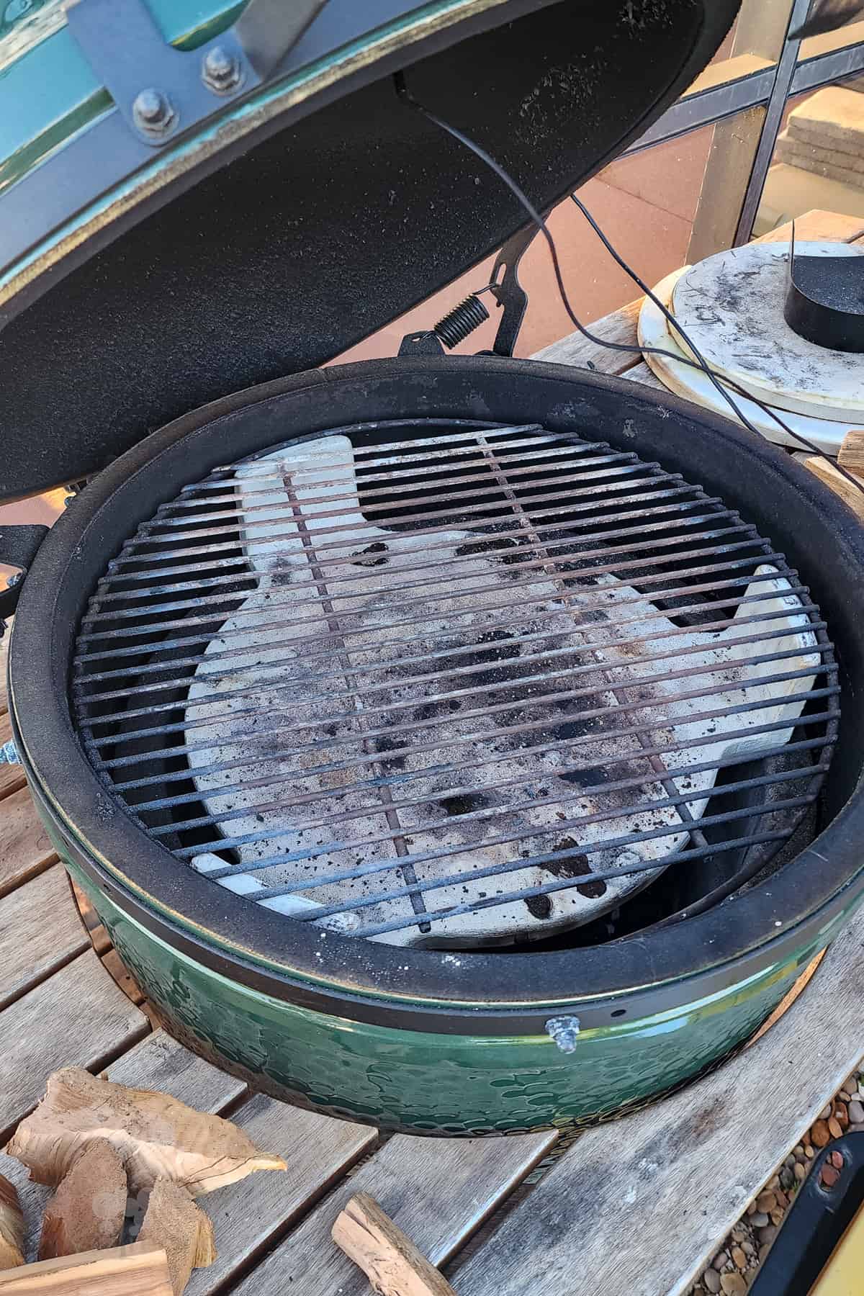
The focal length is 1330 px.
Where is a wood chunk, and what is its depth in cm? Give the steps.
Position in the image: (86, 1204)
Edge pixels: (52, 1258), (113, 1148)
Apparent size = √((113 - 52)² + (1258 - 1148)²) = 126 px
Real size ≈ 6.7 cm
Depth = focal length × real size / apparent size = 1330 × 6.7 / 126 = 70.7 cm
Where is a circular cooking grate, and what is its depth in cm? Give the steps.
Position in the image: (455, 685)
Edge pixels: (77, 664), (833, 705)
Apparent size = √((833 - 77)² + (705 - 664)²) = 757 px
Real size ≈ 48.0 cm
Depth = focal length × real size / apparent size = 1330 × 48.0 / 757 = 84.3 cm
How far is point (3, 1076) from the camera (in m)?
0.810
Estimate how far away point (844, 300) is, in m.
1.259
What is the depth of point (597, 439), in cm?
97.1
